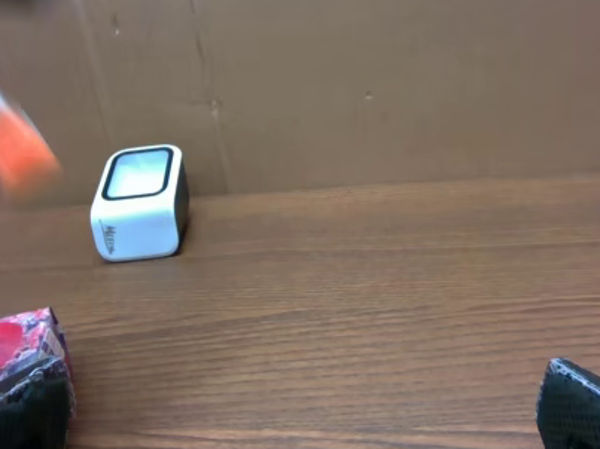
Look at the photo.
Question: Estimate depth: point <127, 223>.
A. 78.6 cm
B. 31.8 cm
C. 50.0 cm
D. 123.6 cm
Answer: C. 50.0 cm

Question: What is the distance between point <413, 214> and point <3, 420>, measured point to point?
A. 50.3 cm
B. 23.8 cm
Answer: A. 50.3 cm

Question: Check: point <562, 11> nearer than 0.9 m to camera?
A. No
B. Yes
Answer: B. Yes

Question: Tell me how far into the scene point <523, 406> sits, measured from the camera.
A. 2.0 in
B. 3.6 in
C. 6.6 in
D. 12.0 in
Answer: D. 12.0 in

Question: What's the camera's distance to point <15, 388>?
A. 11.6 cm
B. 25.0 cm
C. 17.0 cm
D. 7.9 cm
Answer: D. 7.9 cm

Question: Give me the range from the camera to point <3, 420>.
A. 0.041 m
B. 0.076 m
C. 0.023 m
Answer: B. 0.076 m

